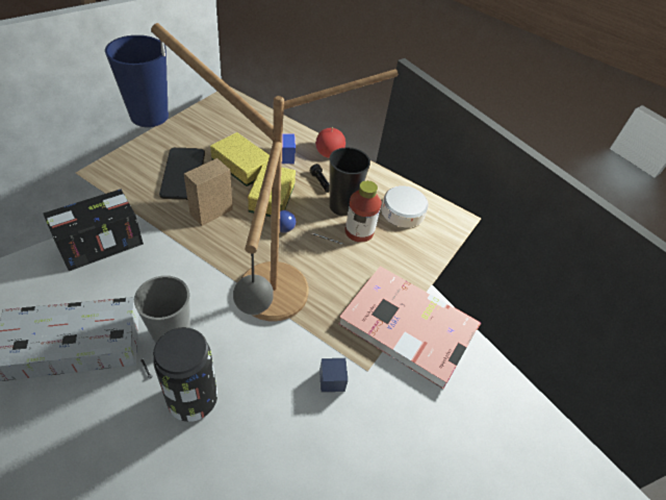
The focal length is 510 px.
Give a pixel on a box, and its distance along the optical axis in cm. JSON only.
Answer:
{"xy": [208, 192], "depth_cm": 86.5}

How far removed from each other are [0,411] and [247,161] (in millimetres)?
560

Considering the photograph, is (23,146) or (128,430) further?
(23,146)

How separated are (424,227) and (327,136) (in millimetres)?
268

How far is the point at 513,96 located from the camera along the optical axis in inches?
102.89

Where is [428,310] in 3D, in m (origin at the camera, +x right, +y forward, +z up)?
(0.152, 0.815, -0.097)

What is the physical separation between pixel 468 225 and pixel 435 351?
31.1 cm

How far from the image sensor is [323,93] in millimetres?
576

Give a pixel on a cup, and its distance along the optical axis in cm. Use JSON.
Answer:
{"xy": [343, 180], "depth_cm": 88.5}

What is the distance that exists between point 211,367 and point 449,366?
1.135ft

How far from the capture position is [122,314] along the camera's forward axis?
2.406ft

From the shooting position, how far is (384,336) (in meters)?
0.775

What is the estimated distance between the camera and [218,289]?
2.713 feet

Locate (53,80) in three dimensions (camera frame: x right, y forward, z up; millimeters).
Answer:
(-551, 1006, 333)

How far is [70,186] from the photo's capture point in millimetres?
1187

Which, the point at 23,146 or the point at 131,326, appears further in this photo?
the point at 23,146

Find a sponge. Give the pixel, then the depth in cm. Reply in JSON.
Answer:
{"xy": [239, 157], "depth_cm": 98.4}

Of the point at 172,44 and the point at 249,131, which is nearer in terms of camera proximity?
the point at 172,44

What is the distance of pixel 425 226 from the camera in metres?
0.967

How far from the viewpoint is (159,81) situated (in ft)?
2.103
